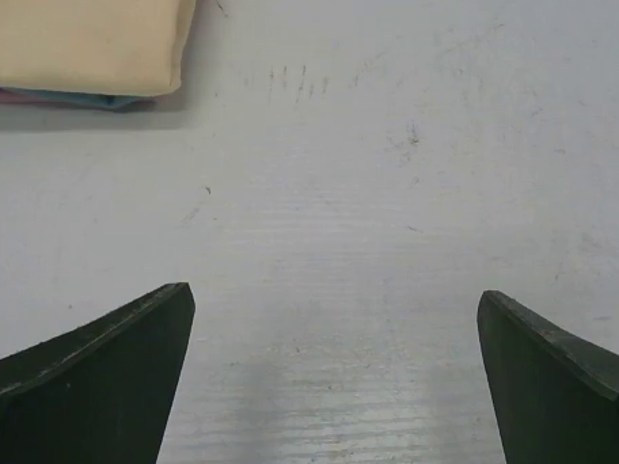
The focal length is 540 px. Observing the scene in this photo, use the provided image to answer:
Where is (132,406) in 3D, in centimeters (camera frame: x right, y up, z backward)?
(-3.7, -3.7, -11.5)

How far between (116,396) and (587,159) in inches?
8.35

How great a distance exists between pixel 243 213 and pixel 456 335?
4.03 inches

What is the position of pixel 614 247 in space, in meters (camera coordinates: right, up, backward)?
(0.125, -0.006, -0.206)

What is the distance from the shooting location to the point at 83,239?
23.4 centimetres

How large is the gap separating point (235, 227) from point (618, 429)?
0.592ft

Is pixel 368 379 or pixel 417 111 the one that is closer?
pixel 368 379

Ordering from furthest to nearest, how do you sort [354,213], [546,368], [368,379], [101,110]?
[101,110] > [354,213] > [368,379] > [546,368]

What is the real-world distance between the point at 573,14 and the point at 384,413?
0.744ft

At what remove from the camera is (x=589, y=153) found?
228mm

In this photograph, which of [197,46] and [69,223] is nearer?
[69,223]

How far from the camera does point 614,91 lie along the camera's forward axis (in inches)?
9.55

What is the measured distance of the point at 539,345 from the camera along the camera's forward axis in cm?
9.6

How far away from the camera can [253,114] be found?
0.257m

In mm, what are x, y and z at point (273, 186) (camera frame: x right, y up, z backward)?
(-15, 20, -237)

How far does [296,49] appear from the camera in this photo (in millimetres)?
275

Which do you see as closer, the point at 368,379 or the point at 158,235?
the point at 368,379

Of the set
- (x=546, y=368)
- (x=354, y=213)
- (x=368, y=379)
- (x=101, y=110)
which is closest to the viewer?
(x=546, y=368)

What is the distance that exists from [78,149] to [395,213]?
0.152 m

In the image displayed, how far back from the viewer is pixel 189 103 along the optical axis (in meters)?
0.264

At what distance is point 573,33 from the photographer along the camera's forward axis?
0.262m

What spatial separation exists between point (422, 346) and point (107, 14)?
19.6 cm

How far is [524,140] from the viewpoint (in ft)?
0.772
